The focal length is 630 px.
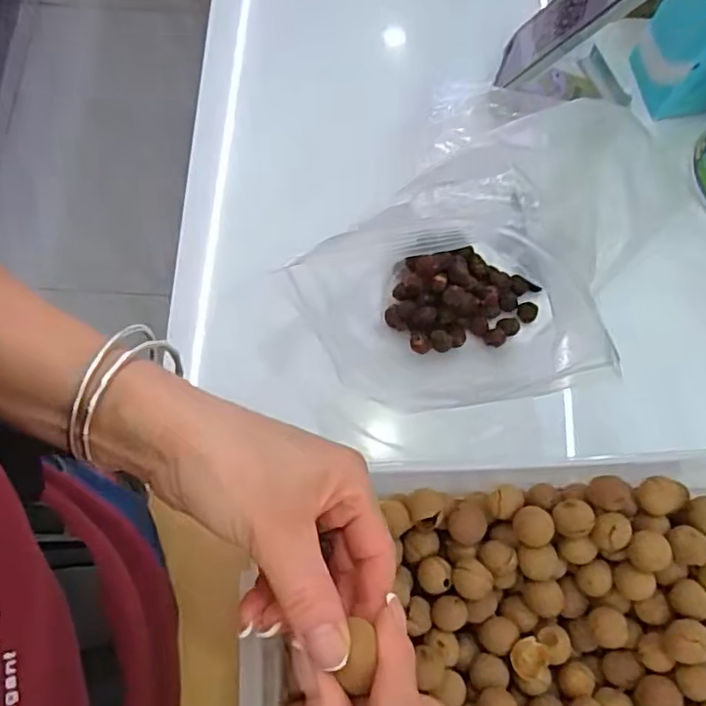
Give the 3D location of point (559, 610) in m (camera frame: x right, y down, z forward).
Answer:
(0.131, 0.164, 0.397)

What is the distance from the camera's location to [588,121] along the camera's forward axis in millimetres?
447

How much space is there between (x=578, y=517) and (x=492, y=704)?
0.402 ft

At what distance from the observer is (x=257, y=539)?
232 mm

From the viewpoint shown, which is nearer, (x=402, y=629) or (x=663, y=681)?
(x=402, y=629)

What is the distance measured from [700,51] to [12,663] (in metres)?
0.577

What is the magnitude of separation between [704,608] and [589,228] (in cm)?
26.8

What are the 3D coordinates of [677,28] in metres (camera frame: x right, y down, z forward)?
(0.255, -0.255, 0.501)

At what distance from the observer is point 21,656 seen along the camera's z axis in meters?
0.181

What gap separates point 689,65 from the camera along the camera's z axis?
50.1 centimetres

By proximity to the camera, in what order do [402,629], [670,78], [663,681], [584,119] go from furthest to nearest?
[670,78] → [584,119] → [663,681] → [402,629]

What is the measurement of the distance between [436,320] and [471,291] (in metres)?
0.038

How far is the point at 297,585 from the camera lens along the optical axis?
228 mm

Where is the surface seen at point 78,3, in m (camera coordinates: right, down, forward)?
(-0.690, -0.877, 1.582)

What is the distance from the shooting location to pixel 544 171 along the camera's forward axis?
1.484 ft

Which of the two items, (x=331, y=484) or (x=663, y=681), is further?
(x=663, y=681)

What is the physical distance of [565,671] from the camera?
39.7cm

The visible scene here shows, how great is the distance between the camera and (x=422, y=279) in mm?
470

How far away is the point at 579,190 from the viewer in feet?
1.519

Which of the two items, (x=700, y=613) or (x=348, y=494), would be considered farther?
(x=700, y=613)

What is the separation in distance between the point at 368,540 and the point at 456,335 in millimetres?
250

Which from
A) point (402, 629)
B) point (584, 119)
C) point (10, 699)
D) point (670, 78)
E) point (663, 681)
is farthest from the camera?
point (670, 78)

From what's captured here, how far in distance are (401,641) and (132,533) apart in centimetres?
21.0
